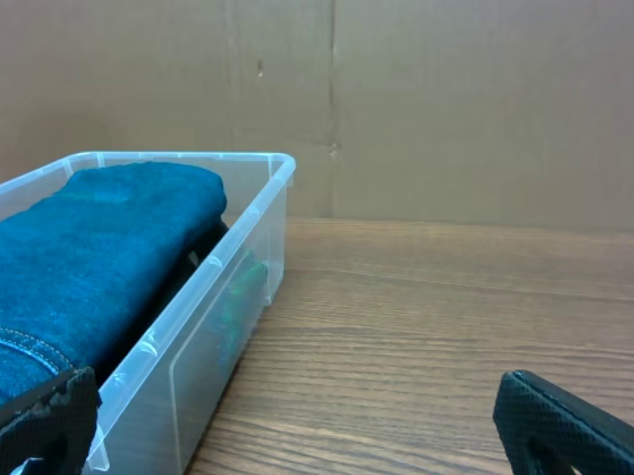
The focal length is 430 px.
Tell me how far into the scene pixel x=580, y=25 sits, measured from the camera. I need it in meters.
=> 0.508 m or so.
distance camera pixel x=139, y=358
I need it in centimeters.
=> That's 18.2 cm.
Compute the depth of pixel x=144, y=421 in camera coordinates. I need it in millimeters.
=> That's 192 mm.
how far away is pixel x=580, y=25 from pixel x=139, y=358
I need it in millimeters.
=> About 584 mm.
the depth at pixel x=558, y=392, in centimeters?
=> 8.0 cm or so.
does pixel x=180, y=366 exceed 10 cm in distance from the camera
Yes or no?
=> Yes.
